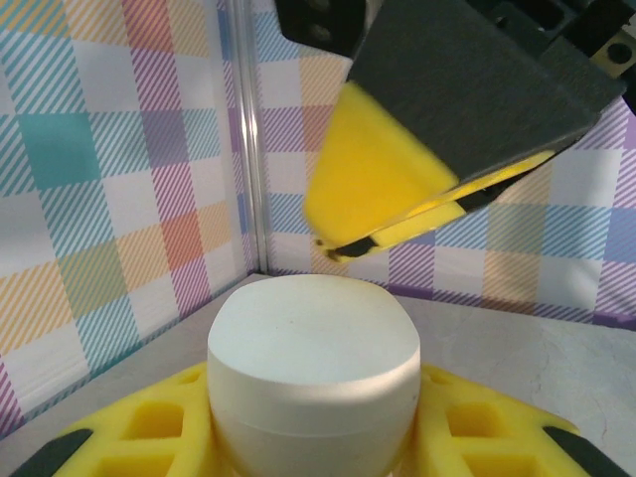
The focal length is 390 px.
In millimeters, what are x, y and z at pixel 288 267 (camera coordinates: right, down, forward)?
(-54, 64, 896)

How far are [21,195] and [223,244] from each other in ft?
1.259

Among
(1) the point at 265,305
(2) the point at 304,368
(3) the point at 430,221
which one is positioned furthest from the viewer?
(3) the point at 430,221

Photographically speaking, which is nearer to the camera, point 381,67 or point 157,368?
point 381,67

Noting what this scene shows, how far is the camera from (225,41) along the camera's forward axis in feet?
2.445

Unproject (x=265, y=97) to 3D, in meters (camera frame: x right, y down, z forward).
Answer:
(-0.095, -0.289, 0.794)

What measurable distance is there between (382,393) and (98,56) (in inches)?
24.20

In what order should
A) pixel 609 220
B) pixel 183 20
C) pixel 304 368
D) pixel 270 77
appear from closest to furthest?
pixel 304 368 < pixel 609 220 < pixel 183 20 < pixel 270 77

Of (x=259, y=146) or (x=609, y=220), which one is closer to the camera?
(x=609, y=220)

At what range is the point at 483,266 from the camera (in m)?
0.705

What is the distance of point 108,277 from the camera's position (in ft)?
1.841

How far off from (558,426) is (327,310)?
1.65 inches

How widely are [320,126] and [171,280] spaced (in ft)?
1.316

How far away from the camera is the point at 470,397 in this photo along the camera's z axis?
6.8 cm

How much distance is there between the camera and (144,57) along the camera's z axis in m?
0.587

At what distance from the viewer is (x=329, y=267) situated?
2.785 ft

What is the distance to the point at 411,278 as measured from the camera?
30.43 inches

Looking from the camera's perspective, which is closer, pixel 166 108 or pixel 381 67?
pixel 381 67

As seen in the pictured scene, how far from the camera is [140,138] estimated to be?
23.43 inches

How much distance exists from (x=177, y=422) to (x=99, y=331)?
56.8 cm

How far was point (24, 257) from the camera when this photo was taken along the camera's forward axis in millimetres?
458

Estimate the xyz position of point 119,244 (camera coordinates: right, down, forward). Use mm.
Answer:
(-285, 8, 575)

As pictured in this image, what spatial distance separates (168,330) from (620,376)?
0.633 metres
